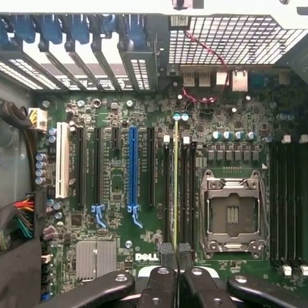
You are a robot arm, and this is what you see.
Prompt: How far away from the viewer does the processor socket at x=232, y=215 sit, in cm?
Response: around 29.1 centimetres

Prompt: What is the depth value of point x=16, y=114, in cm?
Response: around 25.3 centimetres

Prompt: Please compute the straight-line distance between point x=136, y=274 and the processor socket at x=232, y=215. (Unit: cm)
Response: around 13.1 centimetres

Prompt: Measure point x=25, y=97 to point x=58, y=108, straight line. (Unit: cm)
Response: around 3.7 centimetres

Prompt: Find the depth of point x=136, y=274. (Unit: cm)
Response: around 29.3 centimetres

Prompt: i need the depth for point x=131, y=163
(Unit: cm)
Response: around 29.3 centimetres

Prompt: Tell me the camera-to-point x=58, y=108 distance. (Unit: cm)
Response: around 30.7 centimetres

